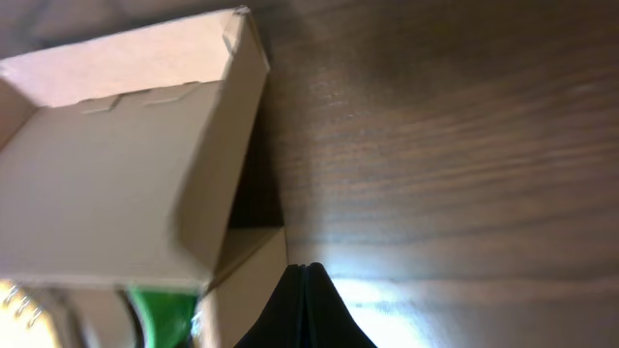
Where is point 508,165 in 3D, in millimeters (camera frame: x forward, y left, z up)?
(181, -117, 4)

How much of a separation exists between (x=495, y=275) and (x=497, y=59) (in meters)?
0.127

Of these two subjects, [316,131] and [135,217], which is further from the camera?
[316,131]

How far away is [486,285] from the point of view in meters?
0.190

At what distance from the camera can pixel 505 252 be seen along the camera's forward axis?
18.5 cm

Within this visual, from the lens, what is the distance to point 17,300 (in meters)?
0.152

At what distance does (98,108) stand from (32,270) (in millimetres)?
118

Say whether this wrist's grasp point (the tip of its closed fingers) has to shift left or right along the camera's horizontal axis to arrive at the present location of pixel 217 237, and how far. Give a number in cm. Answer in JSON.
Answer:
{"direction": "left", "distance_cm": 3.7}

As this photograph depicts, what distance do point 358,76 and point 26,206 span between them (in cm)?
20.5

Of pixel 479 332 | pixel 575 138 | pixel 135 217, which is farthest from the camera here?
pixel 479 332

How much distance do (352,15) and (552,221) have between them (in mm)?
169

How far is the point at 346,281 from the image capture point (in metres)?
0.211

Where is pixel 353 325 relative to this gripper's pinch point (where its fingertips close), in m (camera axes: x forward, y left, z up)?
(-0.030, -0.010, 0.003)

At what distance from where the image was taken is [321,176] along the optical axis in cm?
20.7

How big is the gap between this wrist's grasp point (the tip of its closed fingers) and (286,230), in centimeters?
12.3

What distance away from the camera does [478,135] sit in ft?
0.600

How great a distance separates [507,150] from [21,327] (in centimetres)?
27.0

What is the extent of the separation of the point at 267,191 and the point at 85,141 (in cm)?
11.9

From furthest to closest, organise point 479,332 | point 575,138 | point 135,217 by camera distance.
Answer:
point 479,332 > point 575,138 > point 135,217

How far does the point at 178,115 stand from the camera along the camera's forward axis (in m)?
0.189

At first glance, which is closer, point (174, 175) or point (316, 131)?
point (174, 175)

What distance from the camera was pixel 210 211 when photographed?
0.130 m

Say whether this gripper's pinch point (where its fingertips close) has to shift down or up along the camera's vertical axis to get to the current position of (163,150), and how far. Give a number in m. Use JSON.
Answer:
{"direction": "up", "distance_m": 0.047}

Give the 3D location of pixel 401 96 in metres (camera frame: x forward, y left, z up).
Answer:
(0.191, -0.058, 0.047)

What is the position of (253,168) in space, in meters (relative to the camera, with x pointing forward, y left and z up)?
(0.218, 0.037, 0.003)

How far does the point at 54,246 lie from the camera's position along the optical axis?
0.484 ft

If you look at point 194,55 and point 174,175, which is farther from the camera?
point 194,55
